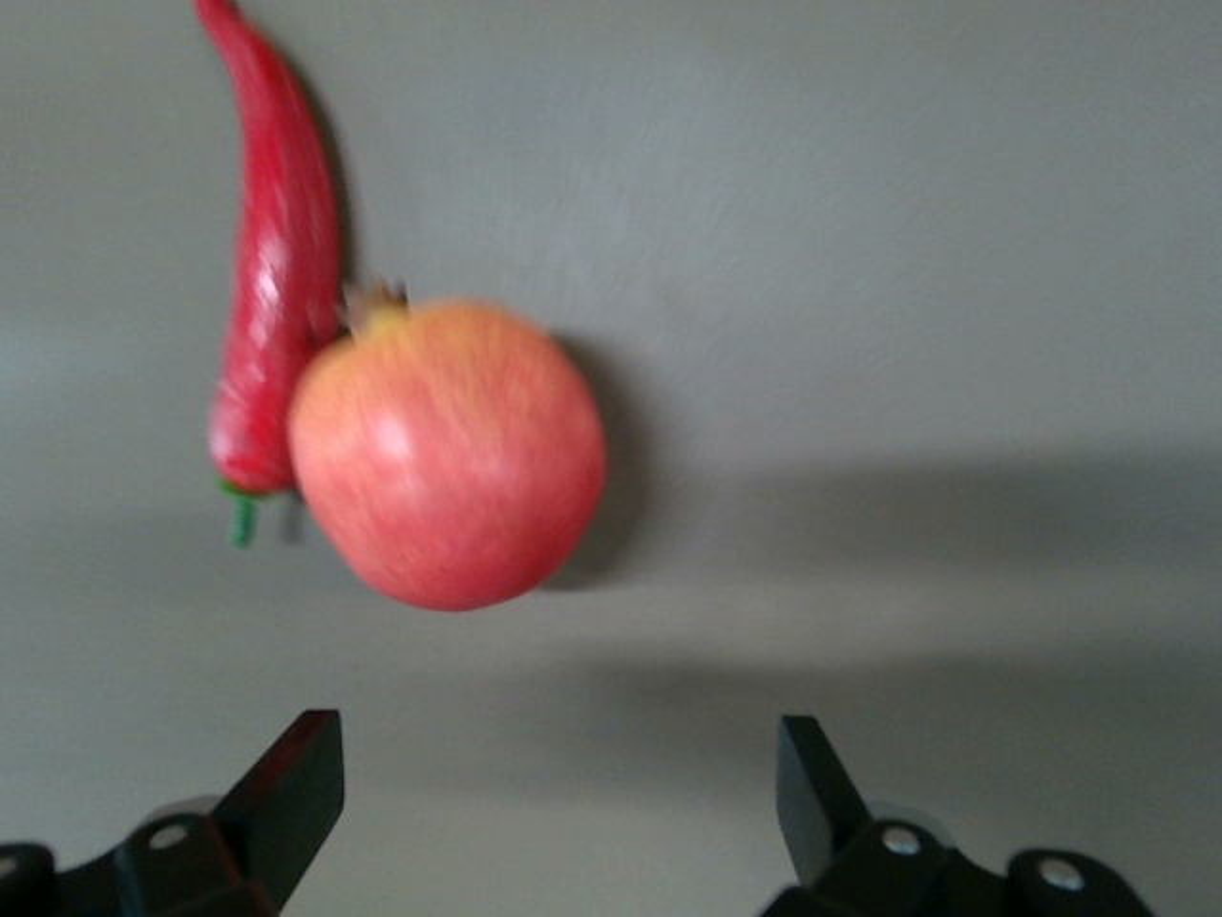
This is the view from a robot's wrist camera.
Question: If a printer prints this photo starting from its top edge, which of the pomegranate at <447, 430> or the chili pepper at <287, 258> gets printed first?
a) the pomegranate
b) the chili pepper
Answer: b)

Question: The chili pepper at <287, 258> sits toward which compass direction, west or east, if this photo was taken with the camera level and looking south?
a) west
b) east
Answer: b)

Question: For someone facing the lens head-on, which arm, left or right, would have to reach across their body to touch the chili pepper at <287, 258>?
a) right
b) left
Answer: b)

